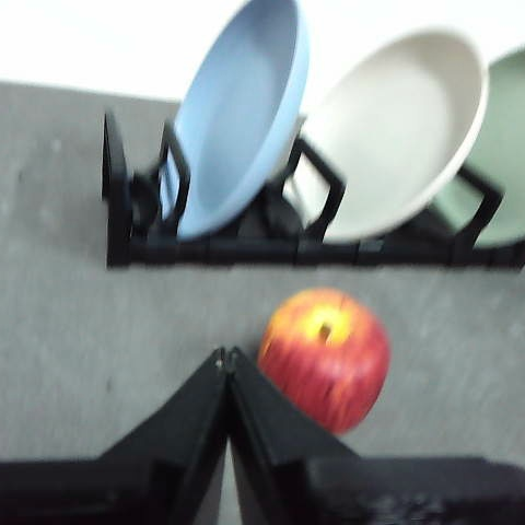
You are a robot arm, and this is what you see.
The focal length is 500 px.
Question: Look at the apple. Is the rack at (268, 234) closer to the camera than that, or farther?
Answer: farther

Question: Along the horizontal axis, is the apple right of the end effector?
Answer: yep

Question: Horizontally, is the gripper on the left of the rack at (268, 234)?
Answer: yep

Question: Where is the apple vertically in the frame compared to the rack at (268, 234), up or down?
Answer: down

